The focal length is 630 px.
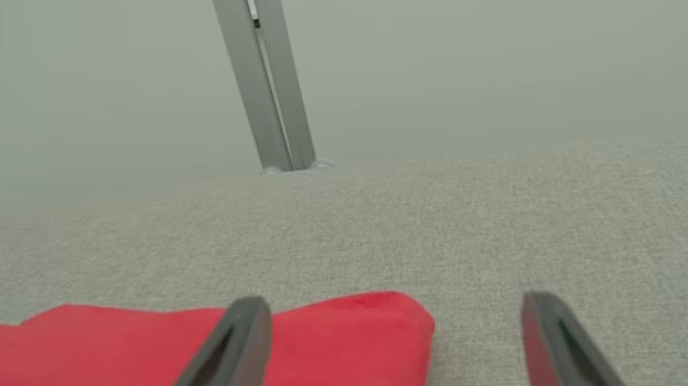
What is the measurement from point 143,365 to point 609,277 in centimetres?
20.9

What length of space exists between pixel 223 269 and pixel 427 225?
119 millimetres

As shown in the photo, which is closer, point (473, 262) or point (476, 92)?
point (473, 262)

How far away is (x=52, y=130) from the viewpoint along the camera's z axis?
2.815ft

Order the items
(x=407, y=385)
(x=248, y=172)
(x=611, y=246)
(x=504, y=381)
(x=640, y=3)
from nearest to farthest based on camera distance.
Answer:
(x=407, y=385) → (x=504, y=381) → (x=611, y=246) → (x=640, y=3) → (x=248, y=172)

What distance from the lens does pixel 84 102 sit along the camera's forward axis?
83.4 centimetres

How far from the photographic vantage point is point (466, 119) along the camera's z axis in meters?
0.782

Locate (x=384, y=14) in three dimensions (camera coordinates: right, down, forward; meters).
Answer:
(0.048, -0.202, 0.740)

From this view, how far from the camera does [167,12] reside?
0.770 metres

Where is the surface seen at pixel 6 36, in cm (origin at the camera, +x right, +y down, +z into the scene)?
(-41.2, -19.1, 80.7)

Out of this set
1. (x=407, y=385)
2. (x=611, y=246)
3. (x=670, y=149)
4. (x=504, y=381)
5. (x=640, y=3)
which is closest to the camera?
(x=407, y=385)

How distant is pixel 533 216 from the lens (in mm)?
348

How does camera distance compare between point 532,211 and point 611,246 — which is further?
point 532,211

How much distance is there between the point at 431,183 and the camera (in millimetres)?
419

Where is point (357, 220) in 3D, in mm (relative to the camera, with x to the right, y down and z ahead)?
(9, 17, 381)

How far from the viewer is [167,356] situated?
0.235 meters

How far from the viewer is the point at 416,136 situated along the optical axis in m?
0.802

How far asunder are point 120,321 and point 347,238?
5.59 inches

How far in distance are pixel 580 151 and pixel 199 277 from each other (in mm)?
271

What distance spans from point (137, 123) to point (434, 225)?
1.924ft

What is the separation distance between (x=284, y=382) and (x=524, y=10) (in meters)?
0.612

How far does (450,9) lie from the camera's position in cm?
72.8
